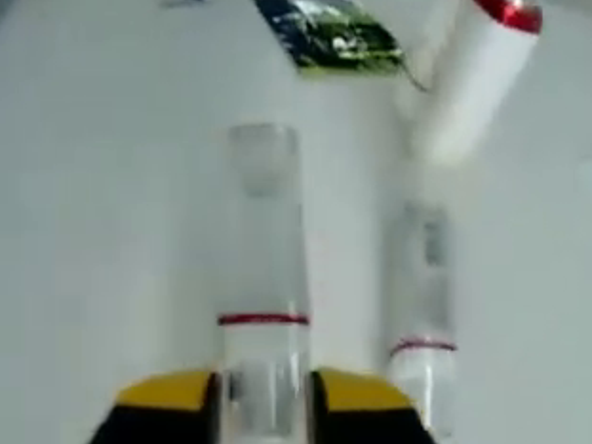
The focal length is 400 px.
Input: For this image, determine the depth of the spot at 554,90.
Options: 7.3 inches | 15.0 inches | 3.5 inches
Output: 15.0 inches
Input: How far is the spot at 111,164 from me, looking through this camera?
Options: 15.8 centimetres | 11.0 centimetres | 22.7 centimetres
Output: 22.7 centimetres
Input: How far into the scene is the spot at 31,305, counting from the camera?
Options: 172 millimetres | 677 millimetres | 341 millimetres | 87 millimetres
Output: 172 millimetres
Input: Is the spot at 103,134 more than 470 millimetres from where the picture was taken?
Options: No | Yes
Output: No
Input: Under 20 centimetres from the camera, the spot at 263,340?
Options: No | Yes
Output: Yes
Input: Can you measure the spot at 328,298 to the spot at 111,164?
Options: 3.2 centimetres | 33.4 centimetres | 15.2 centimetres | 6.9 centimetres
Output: 15.2 centimetres
